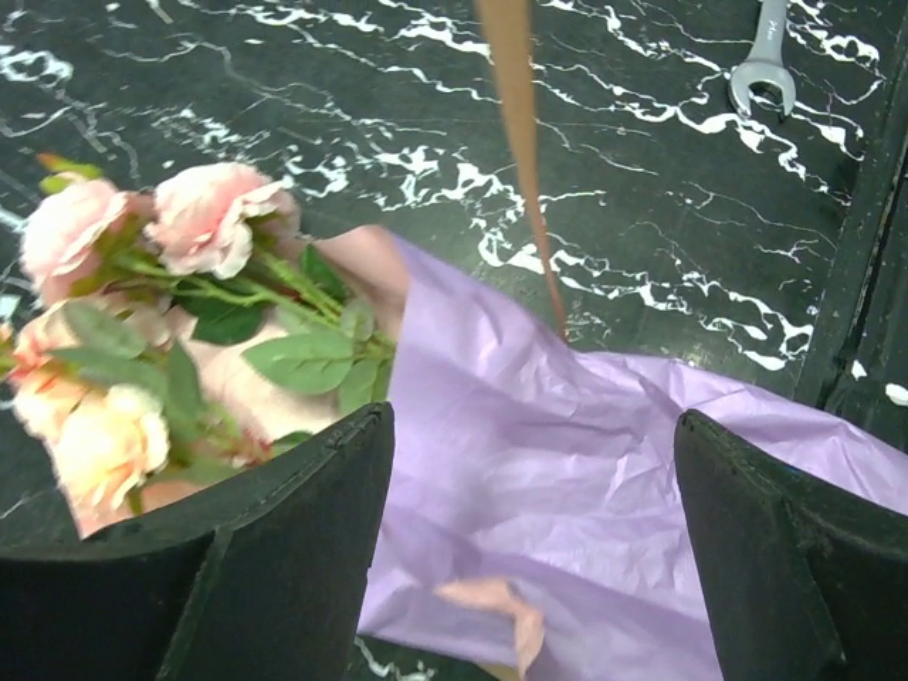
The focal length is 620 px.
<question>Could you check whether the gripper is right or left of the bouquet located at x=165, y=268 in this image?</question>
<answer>Right</answer>
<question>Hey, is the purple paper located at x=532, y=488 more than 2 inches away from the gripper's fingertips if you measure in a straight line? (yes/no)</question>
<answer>Yes</answer>
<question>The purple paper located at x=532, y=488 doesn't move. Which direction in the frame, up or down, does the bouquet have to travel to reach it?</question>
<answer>Down</answer>
